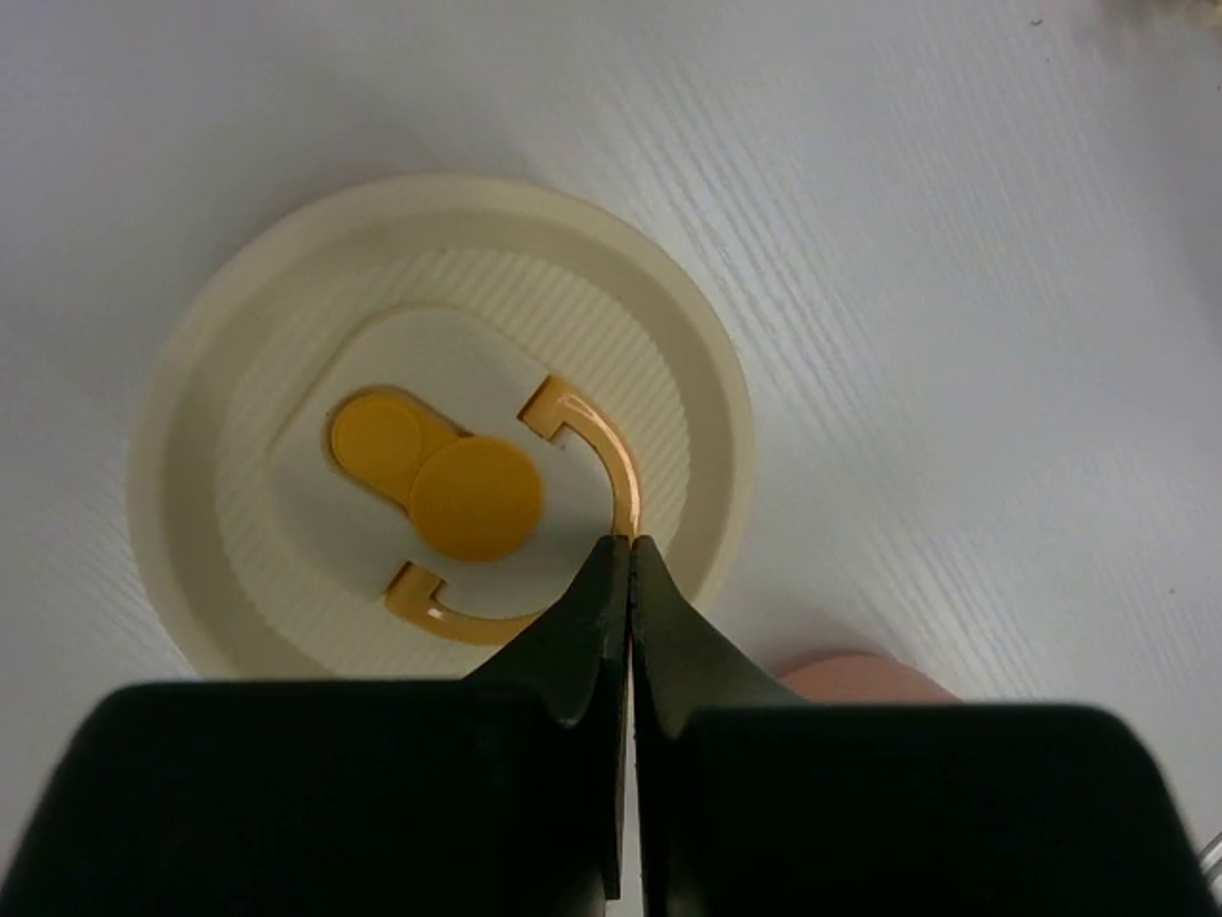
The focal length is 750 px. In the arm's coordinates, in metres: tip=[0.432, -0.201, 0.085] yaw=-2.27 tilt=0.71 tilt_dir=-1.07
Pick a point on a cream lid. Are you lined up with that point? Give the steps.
Cream lid: pixel (230, 383)
Where the gripper would land, going straight down: (558, 481)
Gap right in the image ~ -0.068 m
Gap up in the image ~ 0.037 m
Image right, in the arm's axes = (cos(yaw), sin(yaw)) = (cos(-2.27), sin(-2.27)) = (-0.644, -0.765)
Image up, in the arm's axes = (-sin(yaw), cos(yaw)) = (0.765, -0.644)
Move = gap right * image right + gap up * image up = -0.068 * (-0.644, -0.765) + 0.037 * (0.765, -0.644) = (0.072, 0.028) m
New position = tip + move = (0.432, -0.201) + (0.072, 0.028) = (0.504, -0.173) m
Length of the move = sqrt(0.072**2 + 0.028**2) = 0.077 m
Lined up (within 0.02 m)? 0.077 >= 0.02, so no
